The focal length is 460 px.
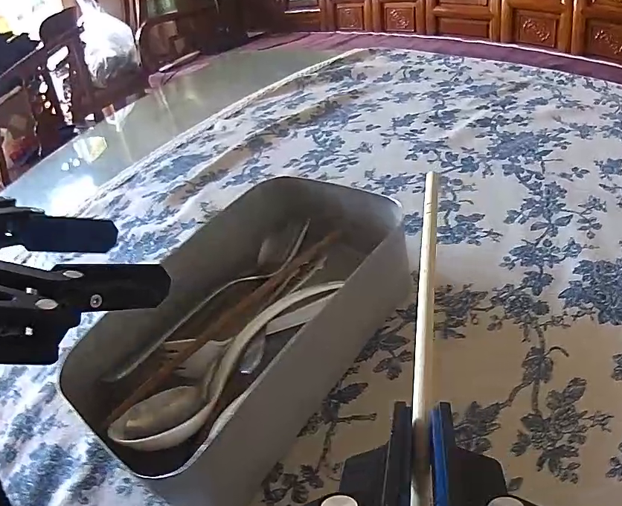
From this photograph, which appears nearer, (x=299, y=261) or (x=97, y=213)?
(x=299, y=261)

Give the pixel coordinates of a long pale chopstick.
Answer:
(424, 324)

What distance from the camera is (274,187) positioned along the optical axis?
1.084 feet

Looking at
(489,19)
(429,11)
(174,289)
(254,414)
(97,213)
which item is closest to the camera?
(254,414)

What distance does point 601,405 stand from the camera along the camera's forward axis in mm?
189

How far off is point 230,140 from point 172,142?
10.7 centimetres

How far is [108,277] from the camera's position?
17.4cm

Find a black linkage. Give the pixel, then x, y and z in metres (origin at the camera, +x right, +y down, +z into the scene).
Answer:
(52, 280), at (-0.093, 0.006, 0.144)

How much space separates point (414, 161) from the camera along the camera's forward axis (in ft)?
1.385

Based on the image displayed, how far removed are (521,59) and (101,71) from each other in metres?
1.620

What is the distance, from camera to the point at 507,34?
1.187 meters

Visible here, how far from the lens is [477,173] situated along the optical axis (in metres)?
0.385

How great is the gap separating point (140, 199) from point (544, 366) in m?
0.435

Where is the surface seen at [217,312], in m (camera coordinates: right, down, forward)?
(-0.061, 0.037, 0.292)

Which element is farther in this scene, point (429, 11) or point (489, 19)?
point (429, 11)

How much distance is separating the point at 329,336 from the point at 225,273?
125 millimetres

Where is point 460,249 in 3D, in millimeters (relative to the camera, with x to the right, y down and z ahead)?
(104, -3, 309)

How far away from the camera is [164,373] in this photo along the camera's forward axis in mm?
252

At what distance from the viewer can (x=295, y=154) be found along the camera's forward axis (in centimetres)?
48.6
